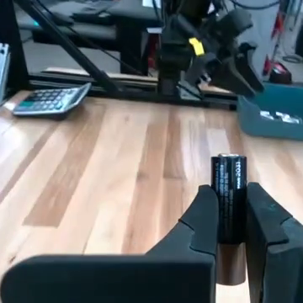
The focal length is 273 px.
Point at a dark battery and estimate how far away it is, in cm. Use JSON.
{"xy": [228, 177], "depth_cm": 10.0}
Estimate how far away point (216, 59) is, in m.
0.43
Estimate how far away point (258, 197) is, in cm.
9.0
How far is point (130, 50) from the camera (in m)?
0.99
